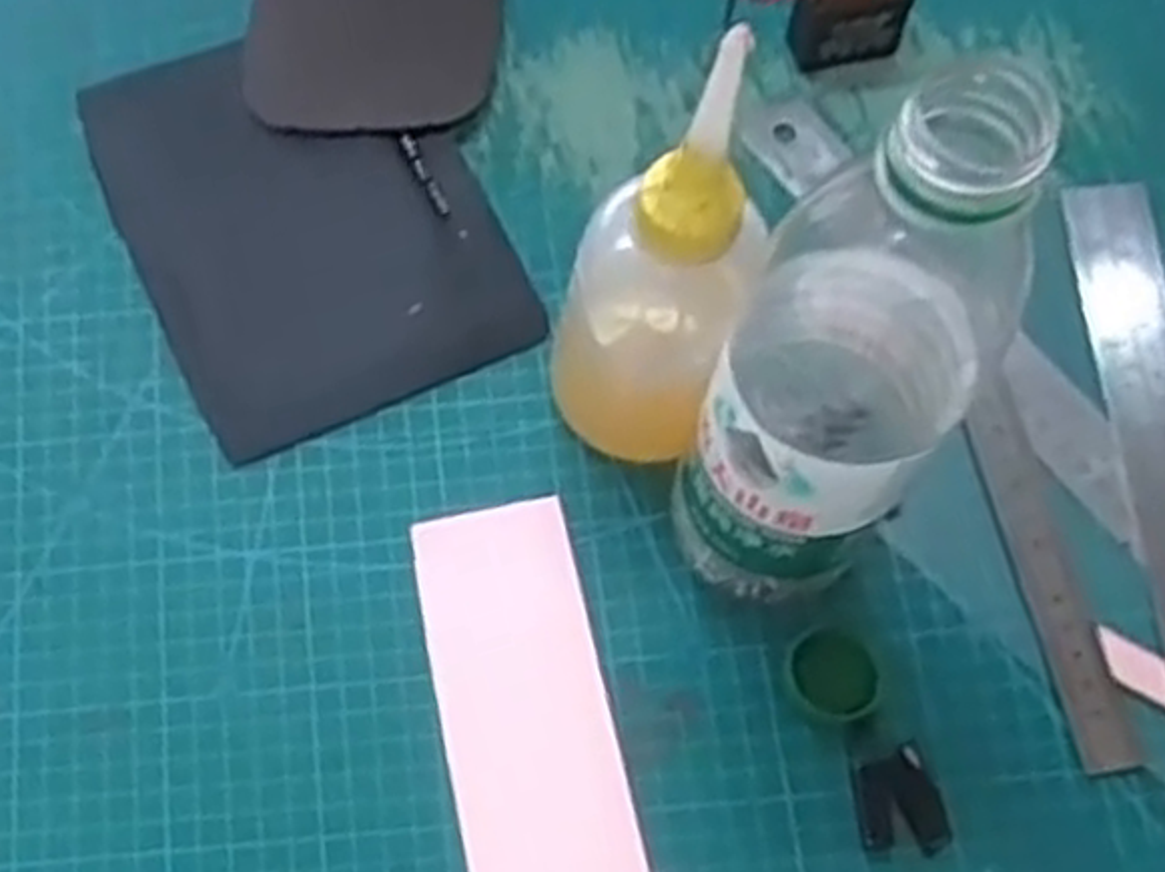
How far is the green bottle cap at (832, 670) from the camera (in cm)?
45.8
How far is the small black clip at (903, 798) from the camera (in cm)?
44.6
